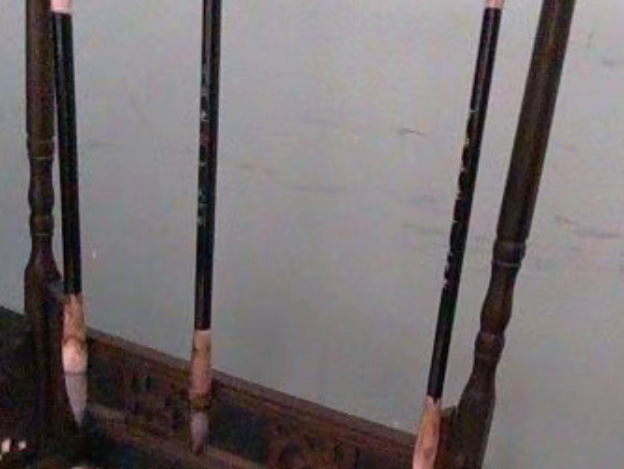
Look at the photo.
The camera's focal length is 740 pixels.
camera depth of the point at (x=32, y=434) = 17.3 in
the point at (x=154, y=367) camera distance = 15.5 in
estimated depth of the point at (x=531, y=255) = 17.6 in
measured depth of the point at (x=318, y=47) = 19.6 in
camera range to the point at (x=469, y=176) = 11.0 in
